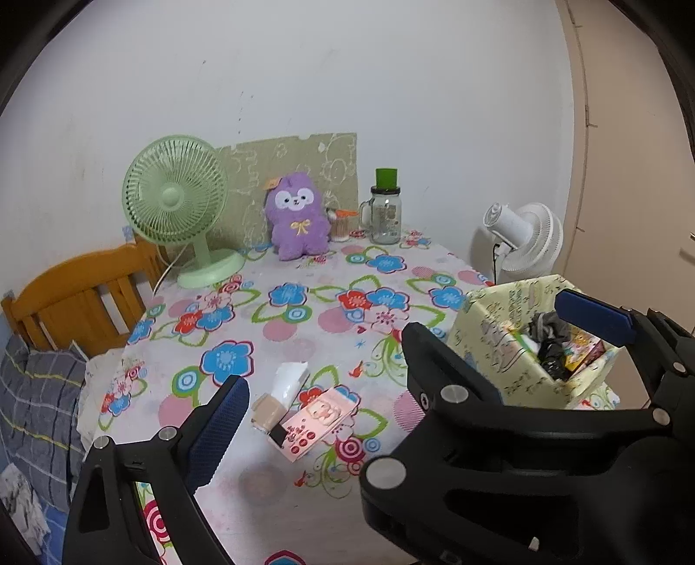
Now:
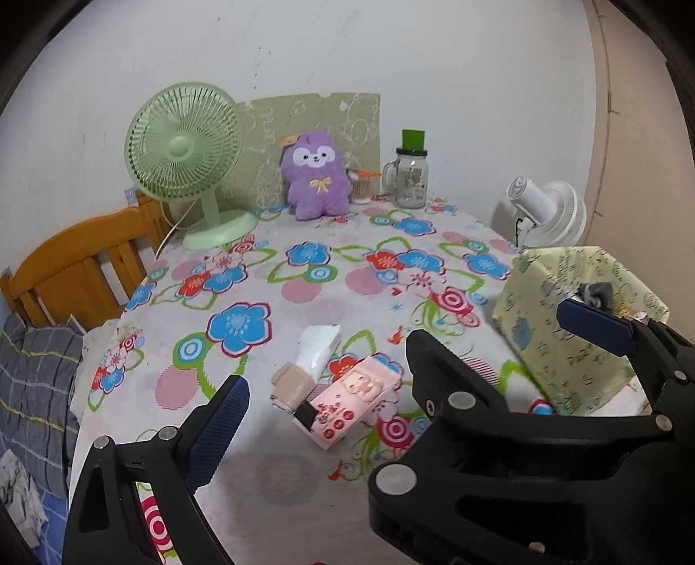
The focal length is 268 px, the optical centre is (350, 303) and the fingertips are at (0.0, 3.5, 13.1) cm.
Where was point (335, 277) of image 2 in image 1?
[310, 318]
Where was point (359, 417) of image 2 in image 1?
[320, 437]
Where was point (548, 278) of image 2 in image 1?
[486, 317]
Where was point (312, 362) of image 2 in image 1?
[283, 393]
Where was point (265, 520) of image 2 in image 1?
[245, 516]
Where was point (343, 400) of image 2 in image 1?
[307, 424]
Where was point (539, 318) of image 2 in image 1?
[480, 352]
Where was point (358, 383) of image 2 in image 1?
[320, 410]
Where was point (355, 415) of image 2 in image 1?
[316, 435]
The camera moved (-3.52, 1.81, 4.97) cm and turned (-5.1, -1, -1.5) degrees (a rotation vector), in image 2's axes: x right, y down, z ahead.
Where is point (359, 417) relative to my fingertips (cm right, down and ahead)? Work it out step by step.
In image 1: (320, 437)
Lens distortion: too large to triangulate
Depth ≈ 19.3 cm
Right of the camera ≈ 0.7 cm
Down from the camera ≈ 8.8 cm
From the fingertips = (right, down, depth) - fingertips = (0.7, 8.8, 19.3) - (0.0, 3.5, 13.1) = (0.7, 5.3, 6.2) cm
If I closed now, would that point be between the fingertips? no
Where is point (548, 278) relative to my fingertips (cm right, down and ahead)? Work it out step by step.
In image 1: (486, 317)
Lens distortion: too large to triangulate
Depth ≈ 18.2 cm
Right of the camera ≈ 17.0 cm
Down from the camera ≈ -2.2 cm
From the fingertips = (right, down, depth) - fingertips = (17.0, -2.2, 18.2) - (0.0, 3.5, 13.1) = (17.0, -5.7, 5.1) cm
If I closed now, would that point be between the fingertips? no
